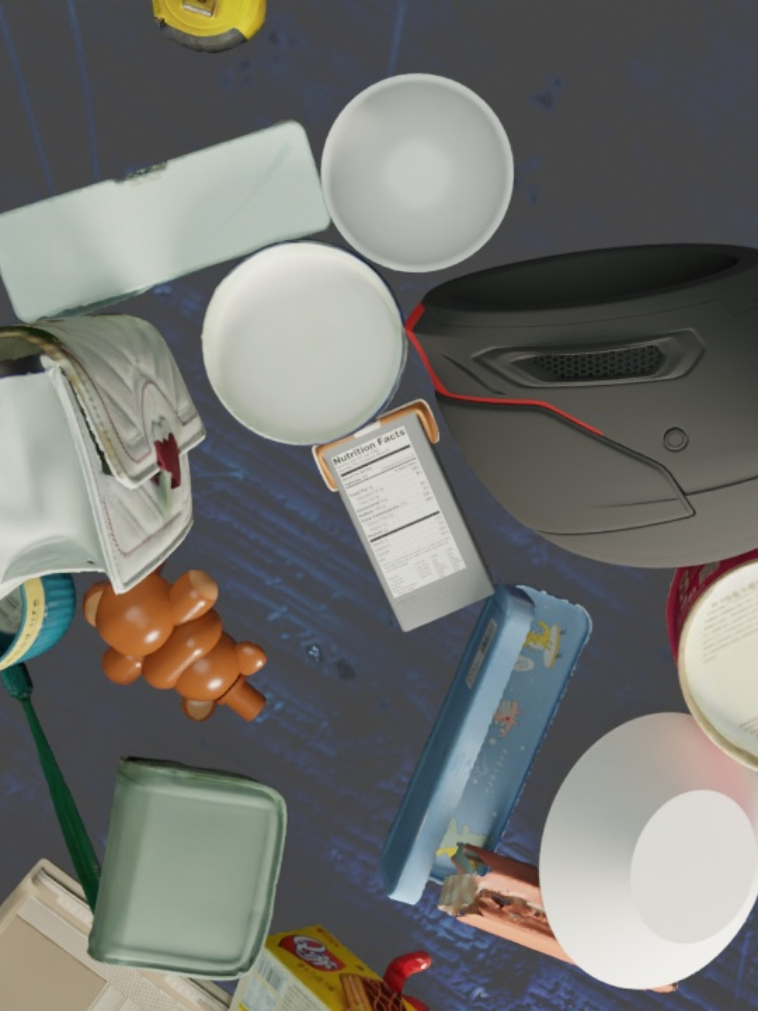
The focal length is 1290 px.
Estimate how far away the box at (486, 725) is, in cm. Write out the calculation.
Opposite edges: (547, 593), (409, 905)
True span ≈ 21.3 cm
Span in pixels = √((547 - 409)² + (905 - 593)²) = 341 px
Distance from the camera = focal length × true span / span in pixels = 1290 × 21.3 / 341 = 80.6 cm
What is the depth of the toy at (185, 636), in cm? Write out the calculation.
Opposite edges: (101, 656), (266, 656)
True span ≈ 10.3 cm
Span in pixels = 266 - 101 = 165 px
Distance from the camera = focal length × true span / span in pixels = 1290 × 10.3 / 165 = 80.5 cm
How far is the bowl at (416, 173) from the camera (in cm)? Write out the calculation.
Opposite edges: (416, 73), (416, 273)
True span ≈ 11.7 cm
Span in pixels = 273 - 73 = 200 px
Distance from the camera = focal length × true span / span in pixels = 1290 × 11.7 / 200 = 75.5 cm
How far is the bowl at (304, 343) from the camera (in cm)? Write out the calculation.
Opposite edges: (201, 343), (406, 343)
True span ≈ 12.2 cm
Span in pixels = 406 - 201 = 205 px
Distance from the camera = focal length × true span / span in pixels = 1290 × 12.2 / 205 = 76.8 cm
